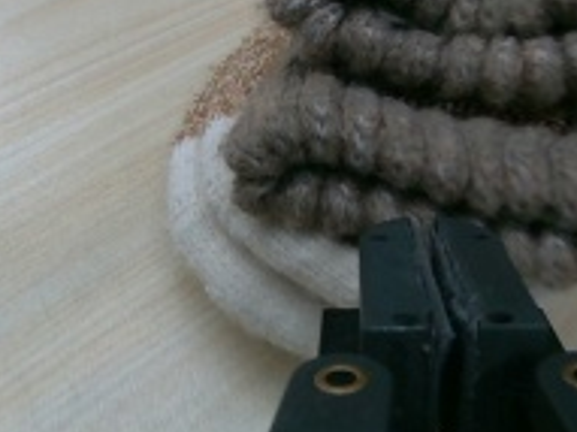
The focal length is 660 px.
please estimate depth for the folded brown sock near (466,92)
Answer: That's 12.5 centimetres.
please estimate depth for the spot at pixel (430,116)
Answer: That's 12.7 centimetres.
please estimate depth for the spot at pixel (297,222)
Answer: That's 11.9 centimetres.
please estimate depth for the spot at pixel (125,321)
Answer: That's 14.9 centimetres.
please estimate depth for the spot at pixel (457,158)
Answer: That's 12.2 centimetres.
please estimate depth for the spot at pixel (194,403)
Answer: That's 13.8 centimetres.
